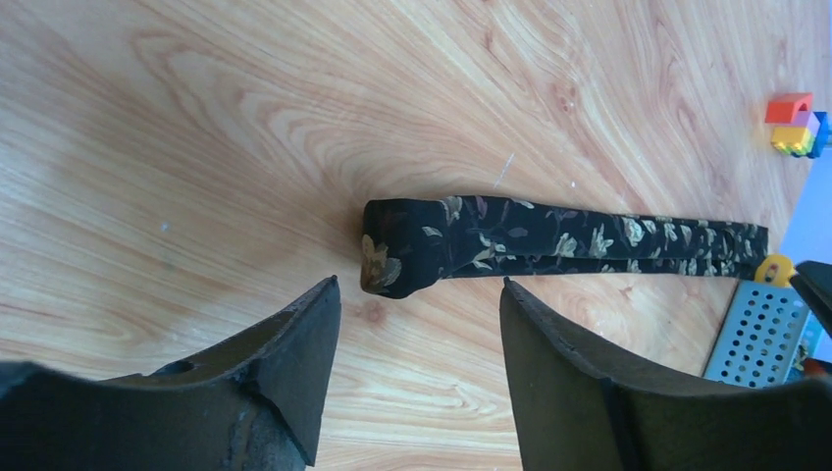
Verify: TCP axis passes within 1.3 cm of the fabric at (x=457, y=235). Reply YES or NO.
NO

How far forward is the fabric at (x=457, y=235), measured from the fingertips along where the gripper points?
Around 42 mm

